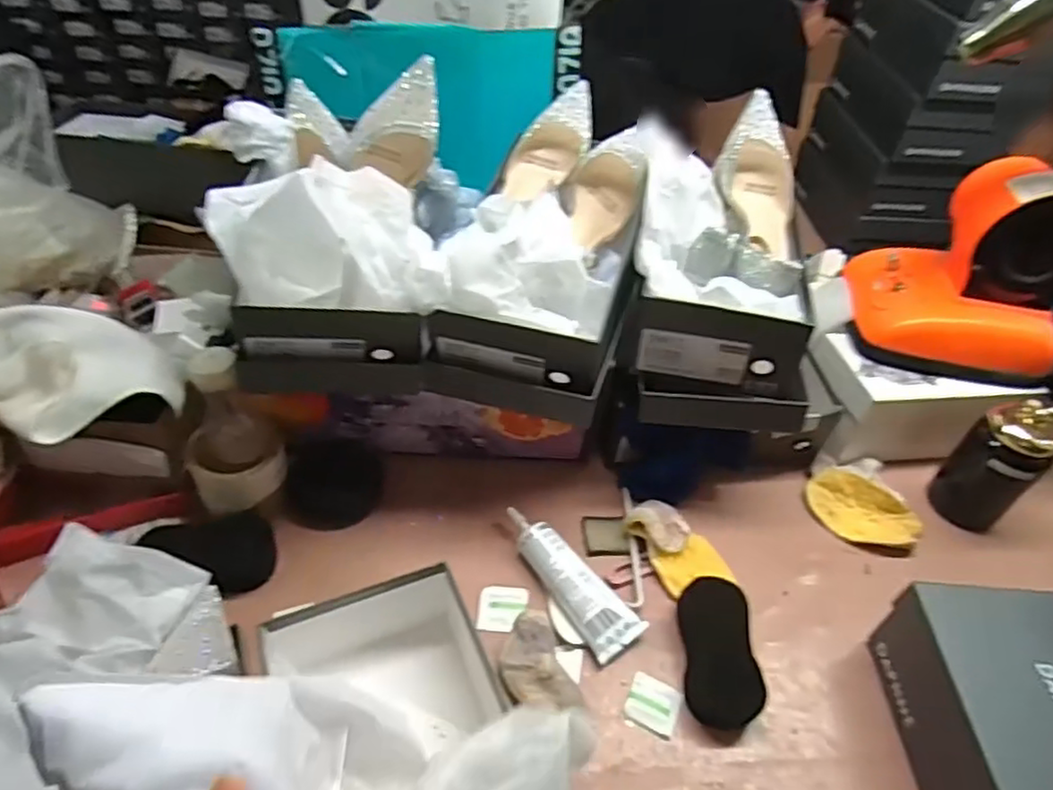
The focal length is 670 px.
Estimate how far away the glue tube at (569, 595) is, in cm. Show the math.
Edges: (506, 509), (637, 639)
True span ≈ 17.9 cm
Span in pixels = √((637 − 506)² + (639 − 509)²) = 185 px
Distance from the camera = focal length × true span / span in pixels = 670 × 17.9 / 185 = 64.8 cm
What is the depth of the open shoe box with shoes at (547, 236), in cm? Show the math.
Edges: (582, 82), (498, 406)
True span ≈ 32.5 cm
Span in pixels = √((582 − 498)² + (406 − 82)²) = 335 px
Distance from the camera = focal length × true span / span in pixels = 670 × 32.5 / 335 = 65.0 cm
